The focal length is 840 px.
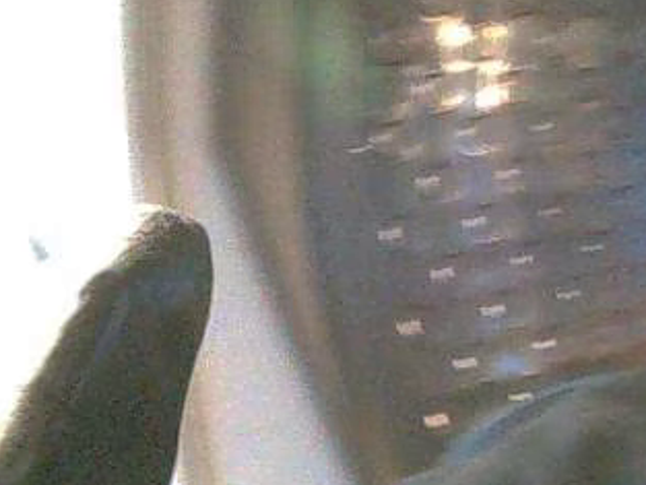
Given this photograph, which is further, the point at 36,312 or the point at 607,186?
the point at 607,186

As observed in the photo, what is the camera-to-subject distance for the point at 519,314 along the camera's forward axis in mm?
475

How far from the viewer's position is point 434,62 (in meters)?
0.47

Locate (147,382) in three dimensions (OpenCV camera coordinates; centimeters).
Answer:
(-1.6, 1.3, 8.1)

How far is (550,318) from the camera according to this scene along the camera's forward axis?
1.568ft

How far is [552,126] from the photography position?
50.2 cm

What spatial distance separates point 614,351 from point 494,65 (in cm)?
18.7

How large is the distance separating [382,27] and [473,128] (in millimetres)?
84

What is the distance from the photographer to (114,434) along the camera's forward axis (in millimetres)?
75

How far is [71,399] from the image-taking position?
0.222 ft

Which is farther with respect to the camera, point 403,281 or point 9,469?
point 403,281

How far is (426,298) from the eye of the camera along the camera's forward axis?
46.1 cm

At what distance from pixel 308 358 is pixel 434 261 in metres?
0.10

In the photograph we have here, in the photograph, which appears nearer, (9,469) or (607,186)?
(9,469)

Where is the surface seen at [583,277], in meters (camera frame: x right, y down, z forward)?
(0.157, 0.021, 0.488)

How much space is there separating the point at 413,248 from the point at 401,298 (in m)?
0.03

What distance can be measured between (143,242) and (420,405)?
37.6 cm

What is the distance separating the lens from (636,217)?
503 millimetres

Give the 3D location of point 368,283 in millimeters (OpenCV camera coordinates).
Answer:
(25, 22, 443)

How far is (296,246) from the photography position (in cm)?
41.7

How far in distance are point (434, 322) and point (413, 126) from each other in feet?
0.36
